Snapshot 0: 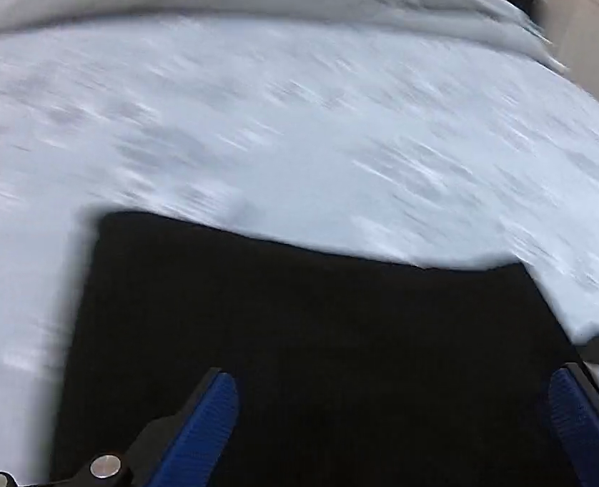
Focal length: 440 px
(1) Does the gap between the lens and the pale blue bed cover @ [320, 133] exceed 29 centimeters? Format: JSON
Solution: {"answer": true}
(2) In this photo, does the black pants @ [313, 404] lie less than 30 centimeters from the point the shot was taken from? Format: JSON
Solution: {"answer": true}
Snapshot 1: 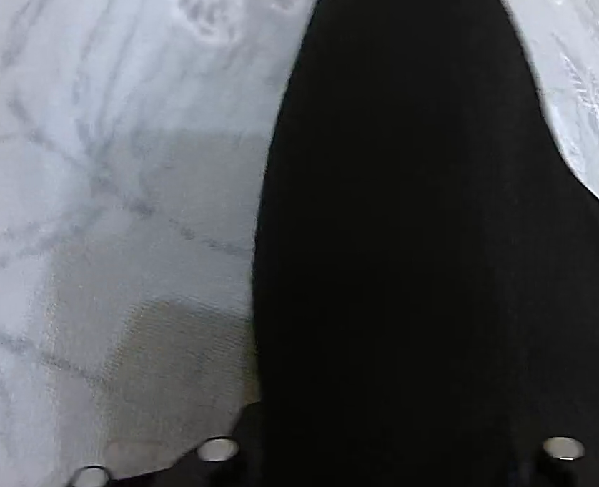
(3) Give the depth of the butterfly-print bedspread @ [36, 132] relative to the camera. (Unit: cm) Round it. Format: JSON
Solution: {"answer_cm": 10}
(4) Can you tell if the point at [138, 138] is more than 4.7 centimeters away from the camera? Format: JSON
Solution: {"answer": true}
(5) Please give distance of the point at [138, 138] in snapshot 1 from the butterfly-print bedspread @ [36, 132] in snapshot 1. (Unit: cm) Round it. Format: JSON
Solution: {"answer_cm": 3}
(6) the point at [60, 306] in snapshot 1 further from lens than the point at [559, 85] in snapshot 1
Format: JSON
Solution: {"answer": false}
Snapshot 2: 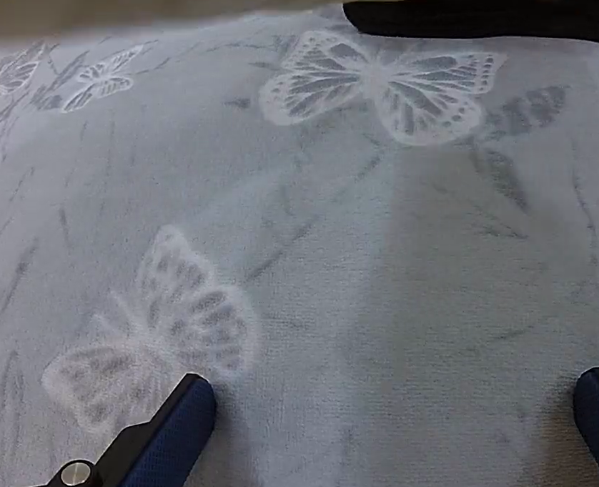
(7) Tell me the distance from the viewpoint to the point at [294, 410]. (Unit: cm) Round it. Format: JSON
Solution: {"answer_cm": 10}
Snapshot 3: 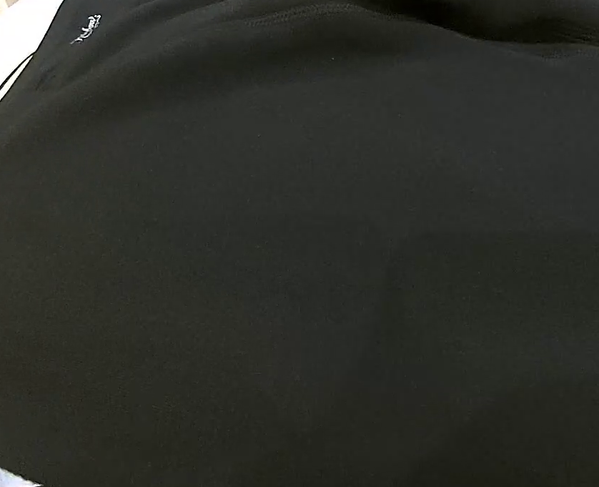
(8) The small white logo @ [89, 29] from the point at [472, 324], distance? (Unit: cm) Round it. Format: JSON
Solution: {"answer_cm": 32}
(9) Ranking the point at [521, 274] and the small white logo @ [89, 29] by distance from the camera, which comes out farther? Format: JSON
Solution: {"answer": "small white logo @ [89, 29]"}
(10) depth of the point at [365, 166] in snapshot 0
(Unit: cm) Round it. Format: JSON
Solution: {"answer_cm": 45}
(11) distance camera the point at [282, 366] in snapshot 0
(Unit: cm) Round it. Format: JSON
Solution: {"answer_cm": 25}
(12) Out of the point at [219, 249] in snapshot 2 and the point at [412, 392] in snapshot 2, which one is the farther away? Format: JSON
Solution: {"answer": "point at [219, 249] in snapshot 2"}
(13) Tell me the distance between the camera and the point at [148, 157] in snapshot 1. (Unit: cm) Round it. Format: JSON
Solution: {"answer_cm": 12}
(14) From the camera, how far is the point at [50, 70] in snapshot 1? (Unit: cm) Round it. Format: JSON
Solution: {"answer_cm": 10}
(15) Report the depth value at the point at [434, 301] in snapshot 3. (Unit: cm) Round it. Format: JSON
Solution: {"answer_cm": 10}
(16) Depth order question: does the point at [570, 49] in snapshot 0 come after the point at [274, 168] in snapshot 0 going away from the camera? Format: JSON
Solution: {"answer": true}
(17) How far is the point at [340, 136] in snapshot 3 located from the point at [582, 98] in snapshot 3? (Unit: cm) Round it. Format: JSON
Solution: {"answer_cm": 10}
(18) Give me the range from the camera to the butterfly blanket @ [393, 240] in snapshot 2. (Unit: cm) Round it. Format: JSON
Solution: {"answer_cm": 13}
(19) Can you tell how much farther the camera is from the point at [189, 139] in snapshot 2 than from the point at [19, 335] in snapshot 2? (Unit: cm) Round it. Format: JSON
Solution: {"answer_cm": 5}
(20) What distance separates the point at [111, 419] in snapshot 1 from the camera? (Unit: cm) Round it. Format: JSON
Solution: {"answer_cm": 9}
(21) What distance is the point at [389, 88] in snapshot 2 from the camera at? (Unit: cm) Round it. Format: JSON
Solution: {"answer_cm": 18}
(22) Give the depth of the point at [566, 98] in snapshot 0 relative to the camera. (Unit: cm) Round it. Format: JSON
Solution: {"answer_cm": 87}
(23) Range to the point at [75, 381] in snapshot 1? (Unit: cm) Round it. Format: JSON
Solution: {"answer_cm": 9}
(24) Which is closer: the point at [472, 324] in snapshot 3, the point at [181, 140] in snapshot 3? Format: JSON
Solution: {"answer": "point at [472, 324] in snapshot 3"}
